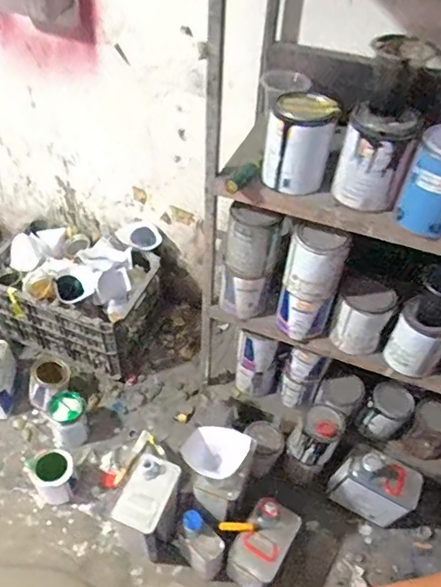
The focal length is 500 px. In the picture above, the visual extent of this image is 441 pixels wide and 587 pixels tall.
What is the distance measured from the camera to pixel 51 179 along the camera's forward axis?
5.453 ft

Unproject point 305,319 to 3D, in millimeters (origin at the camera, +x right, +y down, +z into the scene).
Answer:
(179, 58, 1078)

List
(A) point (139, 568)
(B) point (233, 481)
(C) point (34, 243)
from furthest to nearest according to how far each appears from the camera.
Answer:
(C) point (34, 243), (A) point (139, 568), (B) point (233, 481)

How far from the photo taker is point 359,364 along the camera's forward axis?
1.129 metres

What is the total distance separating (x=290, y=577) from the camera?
119.8 centimetres

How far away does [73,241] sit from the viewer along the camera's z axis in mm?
1665

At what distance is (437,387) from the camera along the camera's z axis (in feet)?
3.573

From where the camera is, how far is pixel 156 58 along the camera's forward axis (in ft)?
3.994

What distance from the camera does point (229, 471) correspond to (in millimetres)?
1033

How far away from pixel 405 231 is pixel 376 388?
56.0cm

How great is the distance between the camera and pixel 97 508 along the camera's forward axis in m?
1.275

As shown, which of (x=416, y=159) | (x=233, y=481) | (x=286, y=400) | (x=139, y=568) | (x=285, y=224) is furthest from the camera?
(x=286, y=400)

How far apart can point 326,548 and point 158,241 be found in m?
1.025

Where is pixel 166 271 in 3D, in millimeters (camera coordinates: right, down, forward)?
(-190, -72, 1731)

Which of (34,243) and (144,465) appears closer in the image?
(144,465)

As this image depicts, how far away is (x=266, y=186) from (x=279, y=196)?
29mm

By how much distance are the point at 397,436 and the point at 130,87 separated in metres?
1.118

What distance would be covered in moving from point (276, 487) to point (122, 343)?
1.988ft

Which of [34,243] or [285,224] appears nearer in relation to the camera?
[285,224]

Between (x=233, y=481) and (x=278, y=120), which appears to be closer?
(x=278, y=120)

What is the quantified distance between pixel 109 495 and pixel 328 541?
594mm

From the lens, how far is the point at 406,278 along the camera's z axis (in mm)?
963

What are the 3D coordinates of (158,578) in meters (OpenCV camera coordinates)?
(-0.159, 0.731, 1.199)
